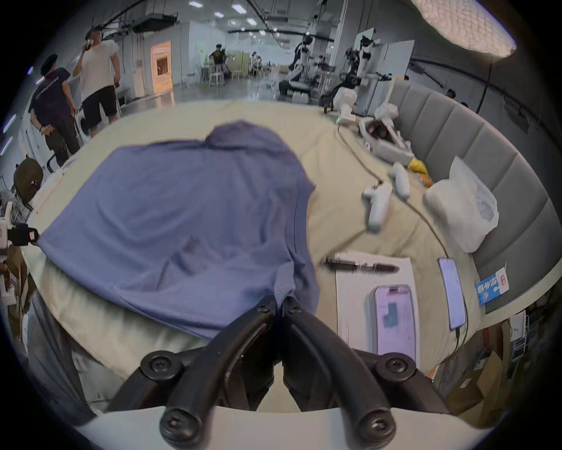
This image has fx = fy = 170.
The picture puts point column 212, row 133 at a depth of 36.5 cm.
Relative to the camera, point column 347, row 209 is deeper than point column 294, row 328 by 23.3 cm.
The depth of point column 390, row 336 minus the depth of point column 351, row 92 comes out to -39.8 cm.
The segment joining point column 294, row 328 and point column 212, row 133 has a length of 45.0 cm.
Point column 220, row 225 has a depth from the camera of 24.2 cm.
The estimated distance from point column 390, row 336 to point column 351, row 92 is 87.8 cm.
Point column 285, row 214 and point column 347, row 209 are 12.8 cm apart.
